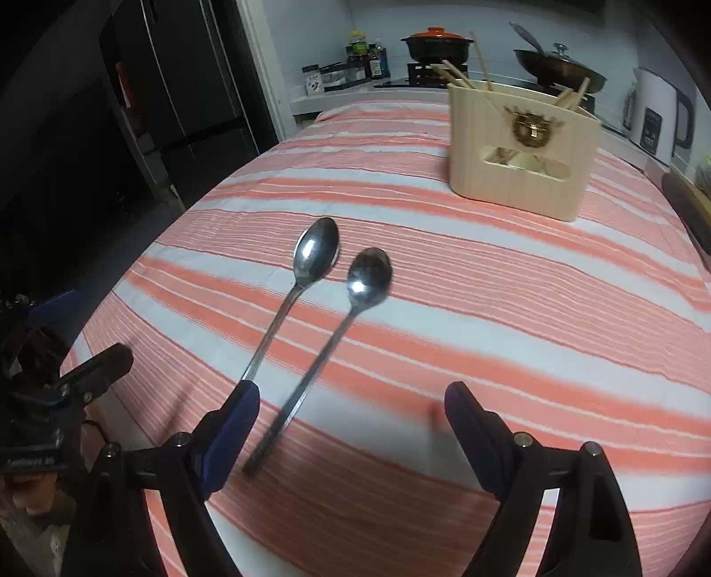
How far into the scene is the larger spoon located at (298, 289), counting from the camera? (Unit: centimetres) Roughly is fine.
about 22cm

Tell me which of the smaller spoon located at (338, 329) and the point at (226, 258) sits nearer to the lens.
the smaller spoon located at (338, 329)

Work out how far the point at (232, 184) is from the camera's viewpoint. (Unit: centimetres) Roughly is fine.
about 41cm

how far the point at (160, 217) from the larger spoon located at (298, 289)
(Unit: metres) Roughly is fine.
about 2.83m

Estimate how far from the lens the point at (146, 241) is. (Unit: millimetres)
about 1913mm

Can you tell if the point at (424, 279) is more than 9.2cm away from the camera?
yes

